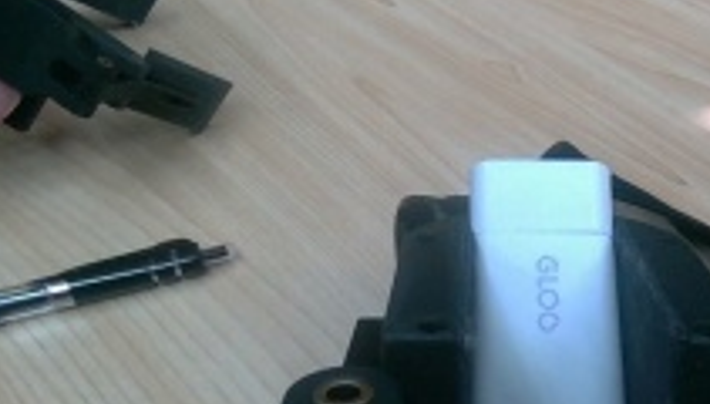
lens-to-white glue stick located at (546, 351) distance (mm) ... 89
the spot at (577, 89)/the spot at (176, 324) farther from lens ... spot at (577, 89)
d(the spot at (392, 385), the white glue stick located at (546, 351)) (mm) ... 26
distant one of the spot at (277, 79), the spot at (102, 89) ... spot at (277, 79)
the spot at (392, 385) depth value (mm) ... 72
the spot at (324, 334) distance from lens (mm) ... 249
